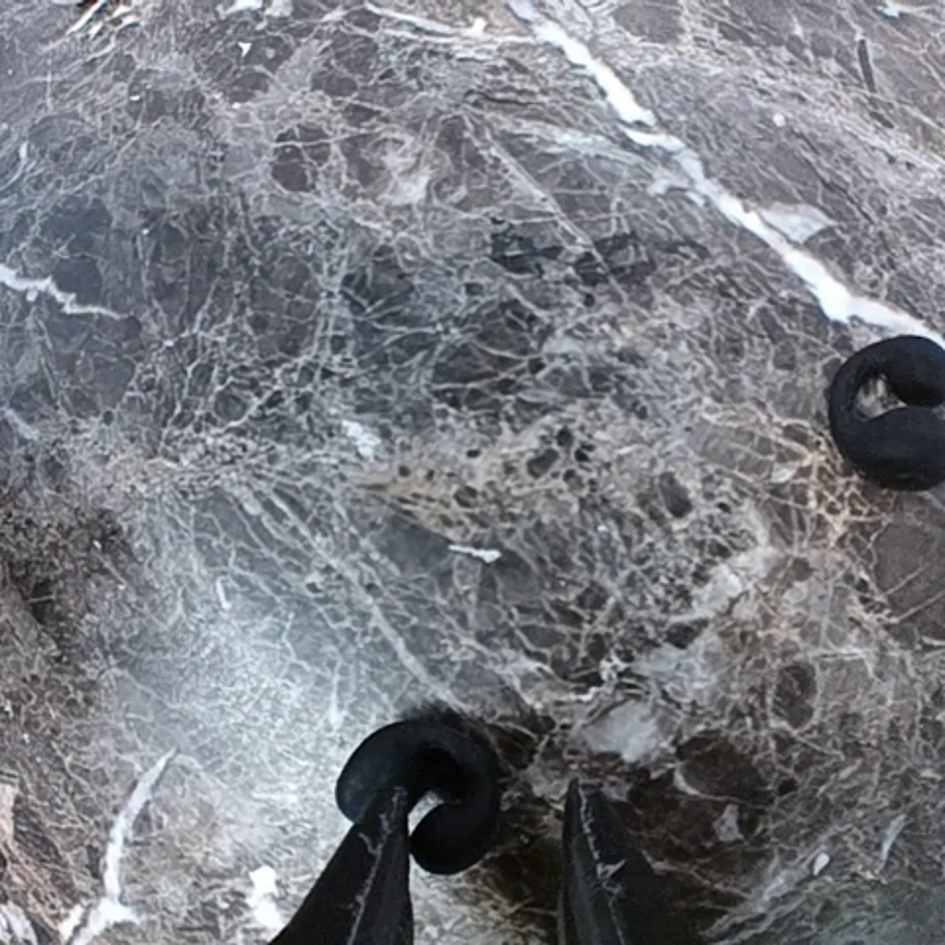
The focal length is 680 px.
Robot self-check: advance 0.05 m in gripper direction; still short of the black earbud at 902,447? Return JSON.
Answer: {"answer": false}
how much left or right till im lined up with the black earbud at 902,447
Answer in metres. Return JSON. Use signs: + is right.
Answer: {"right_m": 0.064}
In the hand cam, gripper up or down to aim squarely at the black earbud at 902,447? Return JSON.
Answer: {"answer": "up"}
